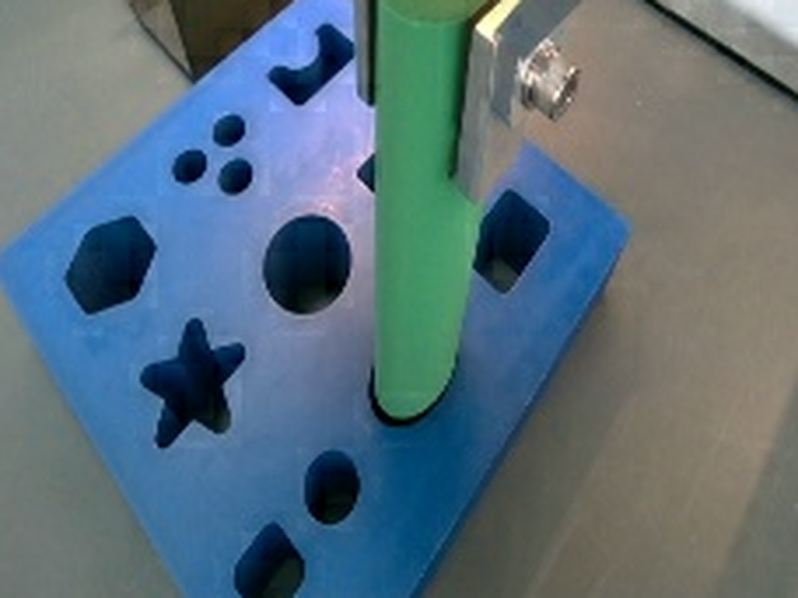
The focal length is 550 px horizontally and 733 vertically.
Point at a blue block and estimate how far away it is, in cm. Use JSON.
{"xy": [176, 299], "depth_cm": 25.9}
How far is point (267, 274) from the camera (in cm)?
27.4
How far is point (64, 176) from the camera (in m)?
0.355
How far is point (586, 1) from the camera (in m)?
0.431
